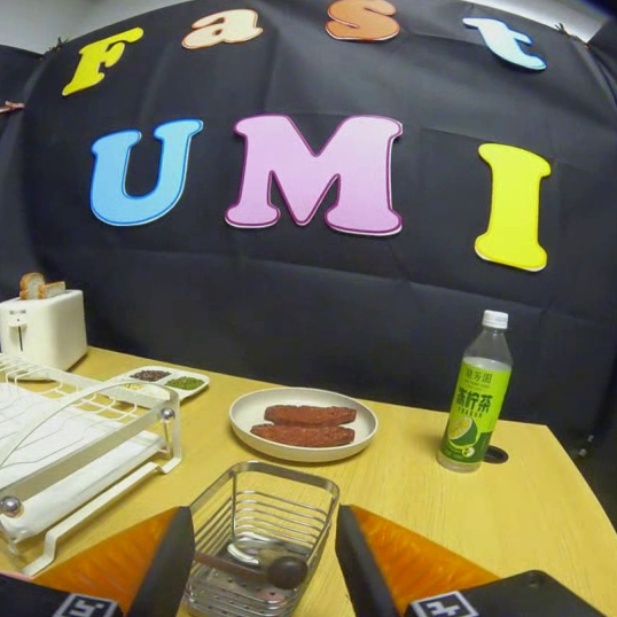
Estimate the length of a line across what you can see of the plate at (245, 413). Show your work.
Real size ≈ 18.7 cm
Edge pixels: (232, 424), (376, 424)
Apparent size = 376 − 232 = 144 px
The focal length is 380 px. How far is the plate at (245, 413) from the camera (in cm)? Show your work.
Depth = focal length × real size ÷ apparent size = 380 × 18.7 ÷ 144 = 49.3 cm
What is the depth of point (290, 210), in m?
0.644
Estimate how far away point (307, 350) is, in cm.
70.1
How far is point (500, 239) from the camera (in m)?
0.566
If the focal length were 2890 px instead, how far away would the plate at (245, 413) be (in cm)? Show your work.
Depth = focal length × real size ÷ apparent size = 2890 × 18.7 ÷ 144 = 375.3 cm
